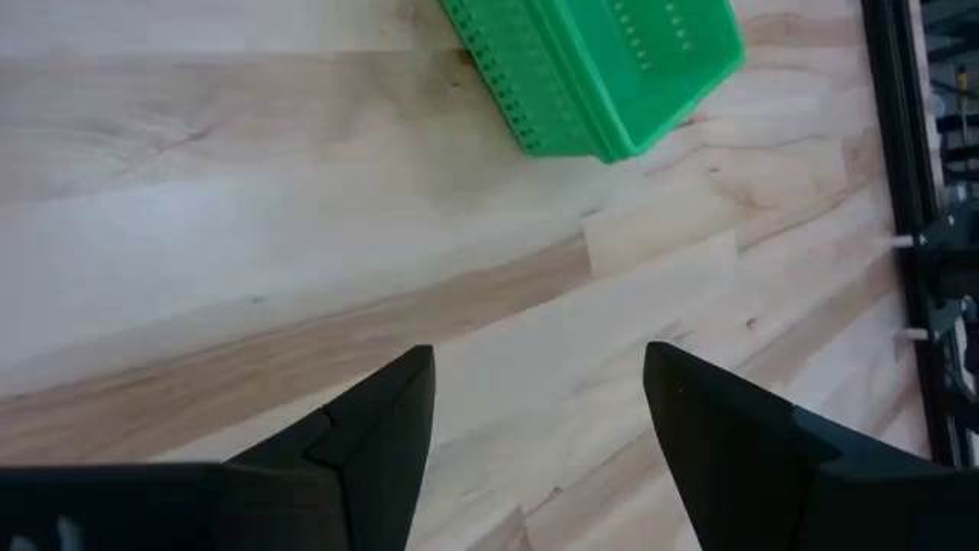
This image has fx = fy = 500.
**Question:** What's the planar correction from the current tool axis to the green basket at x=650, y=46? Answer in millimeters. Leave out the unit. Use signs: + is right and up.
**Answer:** (75, 84)

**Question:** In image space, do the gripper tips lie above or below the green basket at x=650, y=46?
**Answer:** below

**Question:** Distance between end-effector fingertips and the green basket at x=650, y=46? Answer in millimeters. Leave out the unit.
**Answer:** 231

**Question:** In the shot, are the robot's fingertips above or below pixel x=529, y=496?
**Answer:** above

